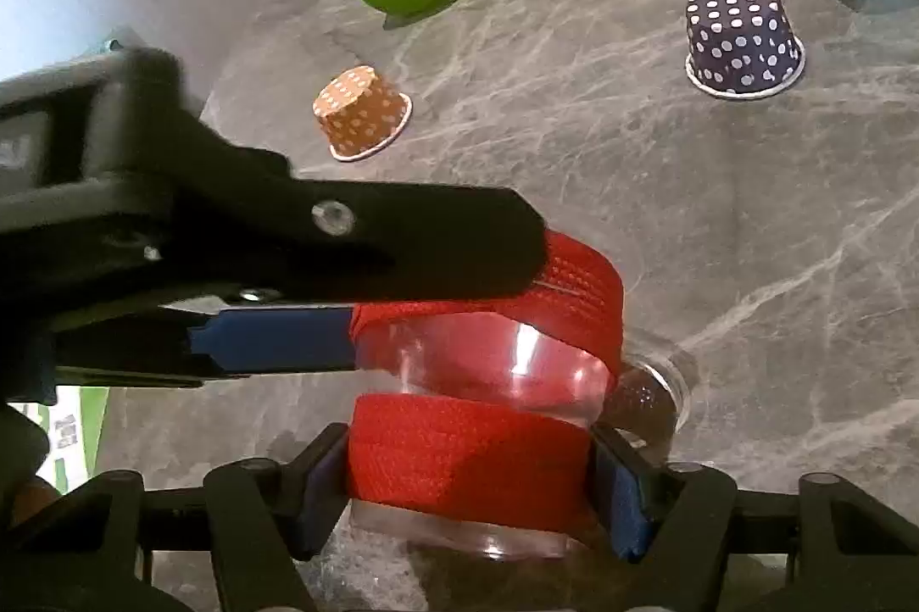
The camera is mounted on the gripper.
Suppose the frame were flipped horizontally; would the orange dotted cup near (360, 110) then be leftward of the dark dotted cupcake liner? No.
When the dark dotted cupcake liner is dragged toward the photo's centre, which side of it leads, left or right? Left.
